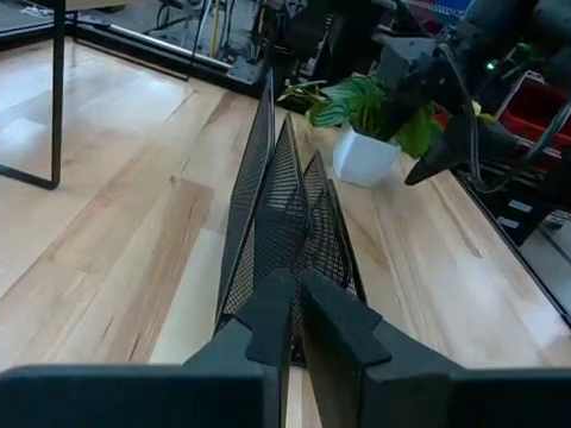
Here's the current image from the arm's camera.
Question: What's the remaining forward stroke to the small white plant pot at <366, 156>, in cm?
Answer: 40.7 cm

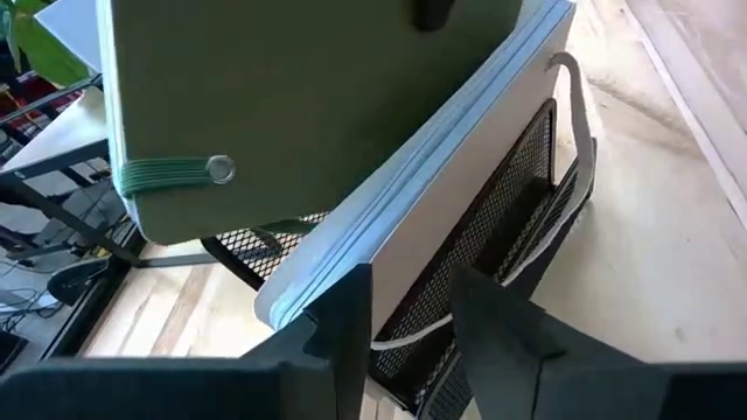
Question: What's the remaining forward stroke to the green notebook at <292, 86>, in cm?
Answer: 2.4 cm

